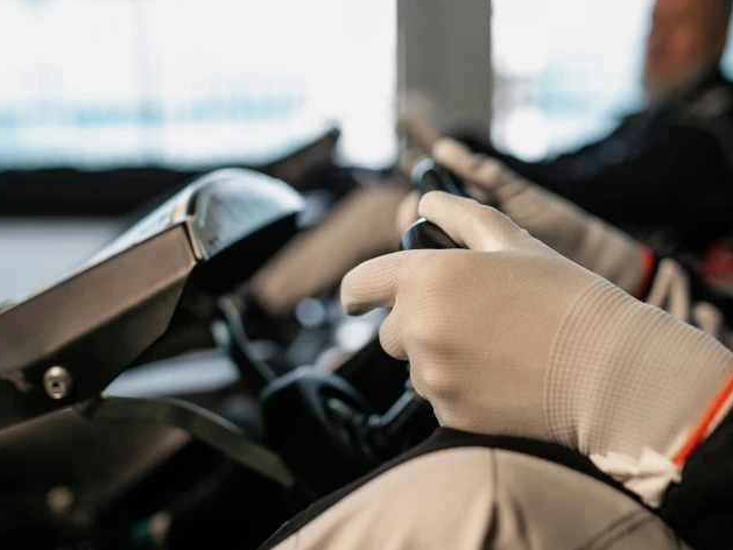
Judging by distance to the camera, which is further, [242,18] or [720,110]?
[242,18]

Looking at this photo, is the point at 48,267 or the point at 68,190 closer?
the point at 48,267

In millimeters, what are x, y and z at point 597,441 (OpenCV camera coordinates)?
(110, 79, 355)

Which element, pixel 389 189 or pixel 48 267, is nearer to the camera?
pixel 389 189

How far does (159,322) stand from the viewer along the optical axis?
43 cm

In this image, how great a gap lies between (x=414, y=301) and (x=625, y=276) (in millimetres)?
388

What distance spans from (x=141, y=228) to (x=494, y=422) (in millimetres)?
284

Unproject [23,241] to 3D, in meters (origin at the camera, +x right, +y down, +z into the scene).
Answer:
(-1.27, -0.12, 2.79)

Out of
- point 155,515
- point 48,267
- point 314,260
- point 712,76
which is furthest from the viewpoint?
point 48,267

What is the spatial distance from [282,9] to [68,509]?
8.68ft

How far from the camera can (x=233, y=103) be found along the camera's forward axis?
3.23 m

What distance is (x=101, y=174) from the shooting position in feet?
11.0

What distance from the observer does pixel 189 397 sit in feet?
2.88

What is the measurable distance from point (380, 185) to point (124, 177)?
211 centimetres

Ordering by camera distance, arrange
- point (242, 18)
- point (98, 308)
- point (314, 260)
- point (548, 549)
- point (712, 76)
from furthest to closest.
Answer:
point (242, 18)
point (712, 76)
point (314, 260)
point (98, 308)
point (548, 549)

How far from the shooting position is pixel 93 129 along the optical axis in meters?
3.33

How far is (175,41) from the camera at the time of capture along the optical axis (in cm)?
312

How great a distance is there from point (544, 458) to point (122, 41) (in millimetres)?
3196

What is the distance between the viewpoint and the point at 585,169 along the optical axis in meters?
1.83

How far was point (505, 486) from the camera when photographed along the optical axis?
32cm

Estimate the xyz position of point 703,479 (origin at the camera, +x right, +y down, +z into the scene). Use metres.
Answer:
(0.15, 0.09, 0.34)

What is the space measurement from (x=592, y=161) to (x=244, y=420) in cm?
143

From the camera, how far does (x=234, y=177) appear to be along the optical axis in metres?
0.57
